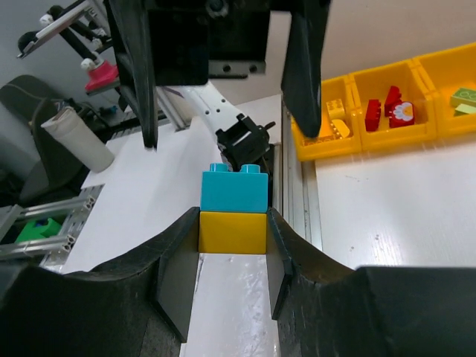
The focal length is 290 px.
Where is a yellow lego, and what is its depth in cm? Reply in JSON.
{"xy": [232, 233], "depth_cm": 13.4}
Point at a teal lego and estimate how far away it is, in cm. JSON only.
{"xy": [234, 190], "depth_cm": 13.5}
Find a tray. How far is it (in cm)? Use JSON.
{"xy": [372, 142], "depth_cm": 52.2}
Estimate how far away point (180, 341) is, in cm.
10.0
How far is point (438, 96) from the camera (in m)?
0.48
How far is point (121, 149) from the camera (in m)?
0.91
